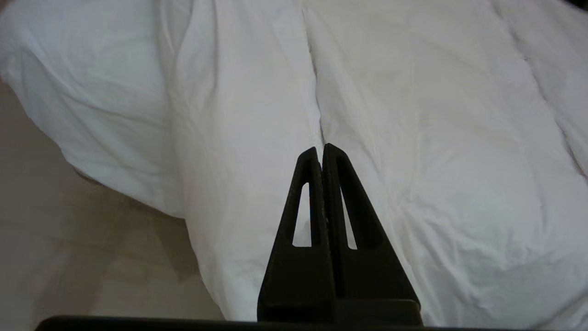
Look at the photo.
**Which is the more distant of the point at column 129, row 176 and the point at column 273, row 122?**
The point at column 129, row 176.

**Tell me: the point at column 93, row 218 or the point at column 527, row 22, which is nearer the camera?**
The point at column 93, row 218.

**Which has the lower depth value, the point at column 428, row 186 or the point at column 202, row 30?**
The point at column 202, row 30.

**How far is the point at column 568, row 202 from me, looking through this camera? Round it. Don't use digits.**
Sixty-four centimetres.

